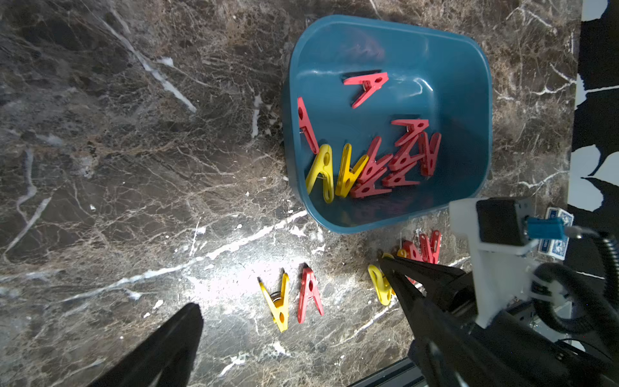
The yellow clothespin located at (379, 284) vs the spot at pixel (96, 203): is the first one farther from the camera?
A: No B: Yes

B

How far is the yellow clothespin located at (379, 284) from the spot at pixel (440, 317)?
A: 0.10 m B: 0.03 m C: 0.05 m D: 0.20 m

D

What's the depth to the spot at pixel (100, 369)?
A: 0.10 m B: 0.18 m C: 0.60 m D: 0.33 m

B

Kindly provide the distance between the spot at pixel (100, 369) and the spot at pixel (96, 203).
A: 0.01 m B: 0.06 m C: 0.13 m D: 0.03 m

C

